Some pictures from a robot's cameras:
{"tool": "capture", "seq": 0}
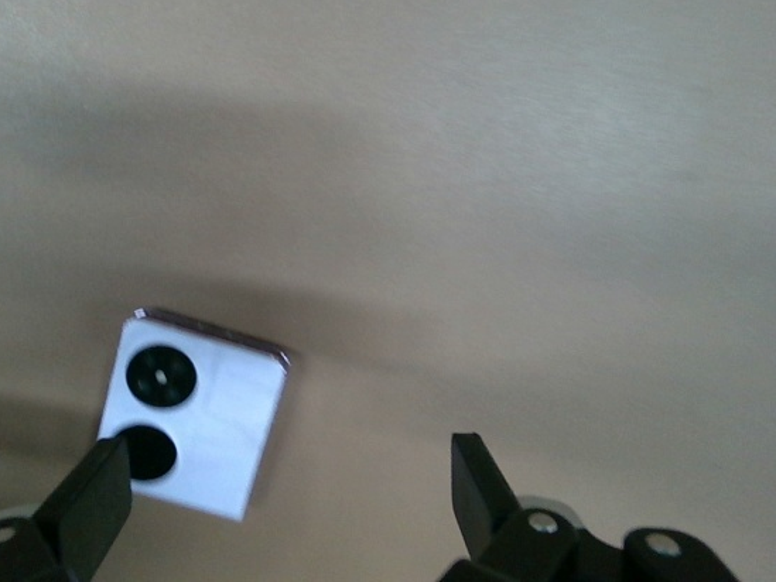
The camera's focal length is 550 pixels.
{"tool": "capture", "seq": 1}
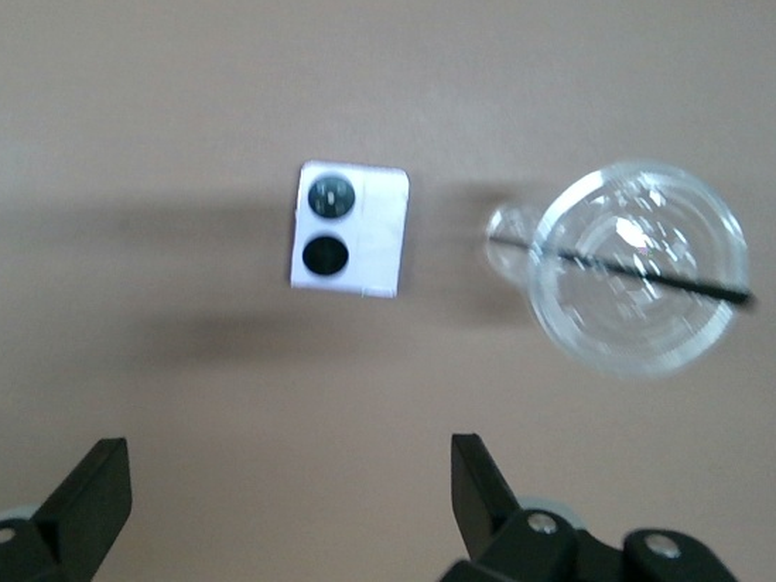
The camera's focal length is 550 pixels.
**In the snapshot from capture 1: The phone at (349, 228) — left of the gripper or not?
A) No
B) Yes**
A

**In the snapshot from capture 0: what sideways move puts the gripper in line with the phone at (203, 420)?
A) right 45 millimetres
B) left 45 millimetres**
B

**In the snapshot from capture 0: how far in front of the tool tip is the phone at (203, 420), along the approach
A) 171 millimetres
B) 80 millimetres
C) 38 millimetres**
B

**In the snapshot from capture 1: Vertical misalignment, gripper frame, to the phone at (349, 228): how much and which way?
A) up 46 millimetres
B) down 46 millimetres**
A

